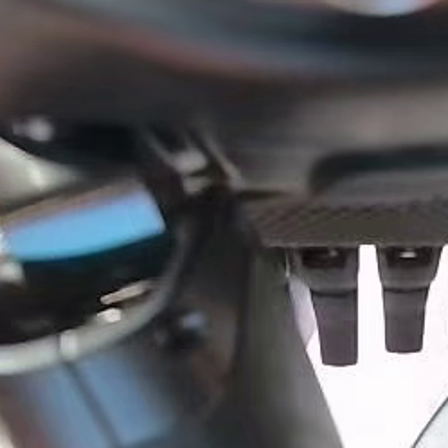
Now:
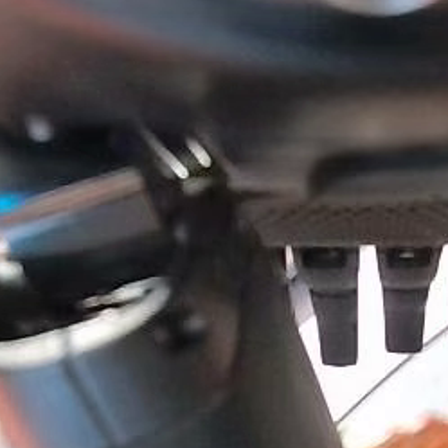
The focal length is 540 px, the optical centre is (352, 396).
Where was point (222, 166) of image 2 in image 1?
on the gripper
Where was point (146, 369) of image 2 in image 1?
on the gripper
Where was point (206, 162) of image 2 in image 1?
on the gripper
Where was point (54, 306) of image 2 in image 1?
on the gripper
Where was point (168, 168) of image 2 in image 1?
on the gripper
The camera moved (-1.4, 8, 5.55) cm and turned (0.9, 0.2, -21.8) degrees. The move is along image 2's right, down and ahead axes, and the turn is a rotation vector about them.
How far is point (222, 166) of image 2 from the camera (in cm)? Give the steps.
Match in image 1: it moves with the camera, so can't triangulate
Depth by eye ≈ 5.0 cm
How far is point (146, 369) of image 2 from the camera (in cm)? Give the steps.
Match in image 1: it moves with the camera, so can't triangulate
Depth by eye ≈ 4.5 cm
